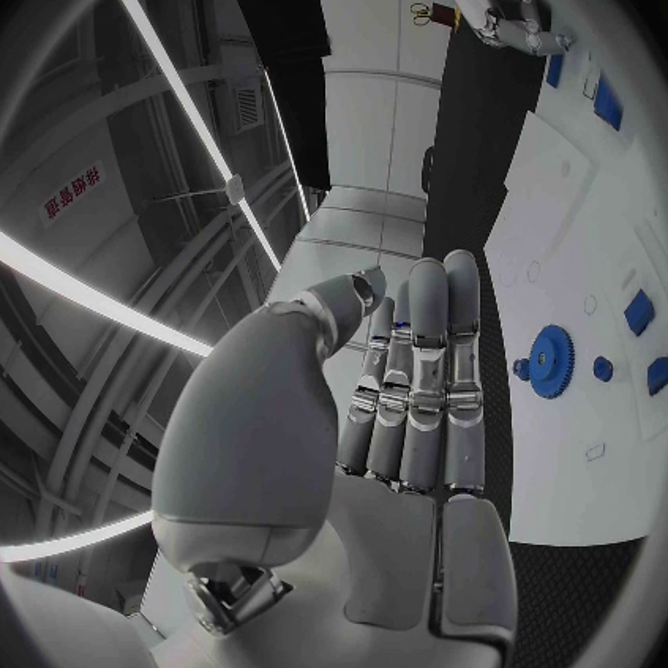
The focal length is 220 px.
Q1. I need to know: is the point at column 313, row 247 over 0.9 m from the camera? True or false?
A1. True

Q2. I need to know: is the point at column 182, row 367 over 1.4 m from the camera? True or false?
A2. True

Q3. I need to know: is the point at column 487, row 165 over 0.8 m from the camera? True or false?
A3. False

Q4. I need to know: is the point at column 185, row 207 over 4 m from the camera? True or false?
A4. False

Q5. I need to know: is the point at column 297, row 269 over 0.77 m from the camera? True or false?
A5. True

Q6. I need to know: is the point at column 319, row 239 over 3.6 m from the camera? True or false?
A6. False

Q7. If I'm looking through this camera, how far away is the point at column 176, row 243? No need to be exact.
A7. Its depth is about 2.0 m.

